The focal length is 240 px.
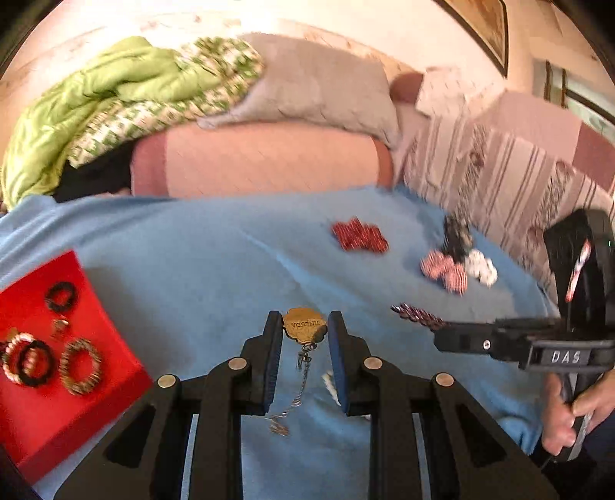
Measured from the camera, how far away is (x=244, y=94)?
0.477m

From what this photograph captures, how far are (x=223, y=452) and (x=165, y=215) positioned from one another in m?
0.458

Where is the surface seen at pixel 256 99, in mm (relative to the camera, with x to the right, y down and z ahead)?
(-121, -389, 480)

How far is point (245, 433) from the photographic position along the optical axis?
0.138 metres

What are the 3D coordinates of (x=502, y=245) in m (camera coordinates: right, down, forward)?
(0.545, -0.030, 0.482)

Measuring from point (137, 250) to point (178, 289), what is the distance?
0.123 meters

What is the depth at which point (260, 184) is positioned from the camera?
57.3cm

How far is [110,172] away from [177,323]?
501 mm

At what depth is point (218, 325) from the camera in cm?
22.5

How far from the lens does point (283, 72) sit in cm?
50.1

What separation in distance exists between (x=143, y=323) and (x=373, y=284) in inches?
11.68

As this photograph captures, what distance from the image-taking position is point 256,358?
82 mm

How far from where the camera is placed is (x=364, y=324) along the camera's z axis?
25.6 cm

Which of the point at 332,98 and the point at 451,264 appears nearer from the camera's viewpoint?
the point at 451,264

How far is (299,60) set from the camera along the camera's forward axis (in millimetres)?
523

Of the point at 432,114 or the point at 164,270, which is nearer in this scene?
the point at 164,270

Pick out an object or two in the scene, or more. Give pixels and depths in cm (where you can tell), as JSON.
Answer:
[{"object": "red tray", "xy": [97, 307]}, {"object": "gold pendant", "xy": [304, 327], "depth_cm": 11.8}]
